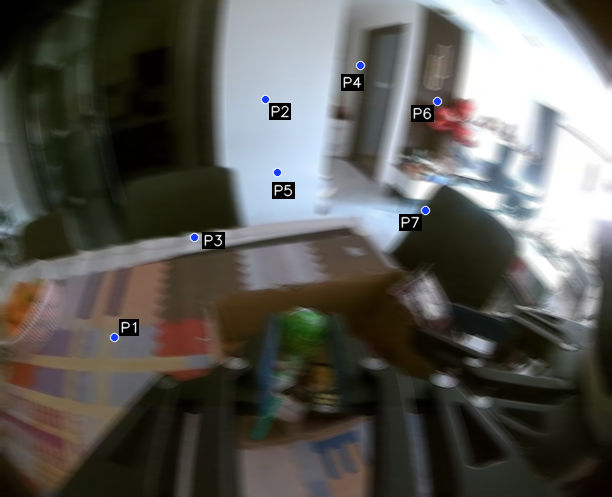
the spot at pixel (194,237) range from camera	0.519 meters.
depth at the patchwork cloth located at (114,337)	0.303 meters.
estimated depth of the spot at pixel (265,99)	0.950 meters.
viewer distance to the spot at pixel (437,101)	1.721 meters.
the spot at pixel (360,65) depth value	2.328 meters.
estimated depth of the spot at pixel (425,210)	0.697 meters.
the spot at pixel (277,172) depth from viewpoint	1.251 meters.
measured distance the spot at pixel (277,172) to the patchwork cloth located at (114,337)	1.152 meters.
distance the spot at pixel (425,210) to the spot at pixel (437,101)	2.046 meters.
